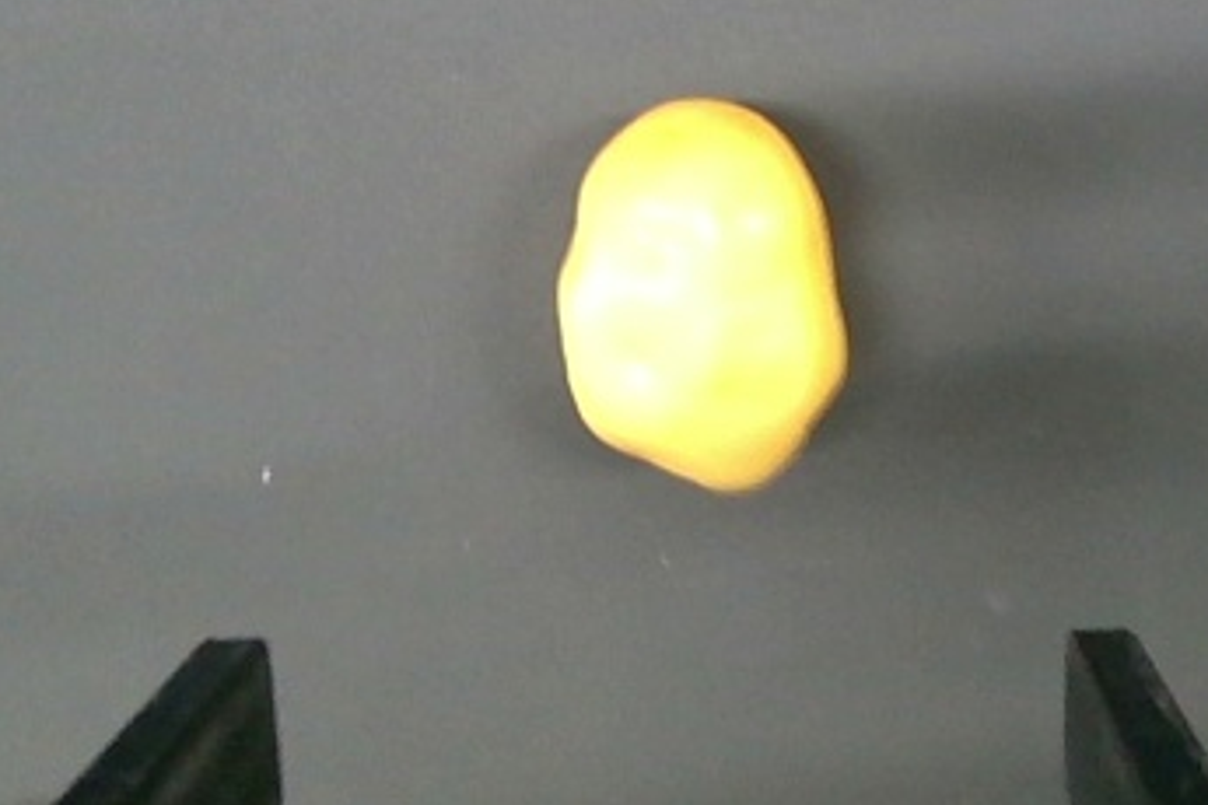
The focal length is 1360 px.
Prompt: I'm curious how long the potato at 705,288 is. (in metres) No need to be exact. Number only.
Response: 0.09

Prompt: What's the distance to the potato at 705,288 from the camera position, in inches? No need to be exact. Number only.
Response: 12

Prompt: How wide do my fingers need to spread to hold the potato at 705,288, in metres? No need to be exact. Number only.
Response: 0.07

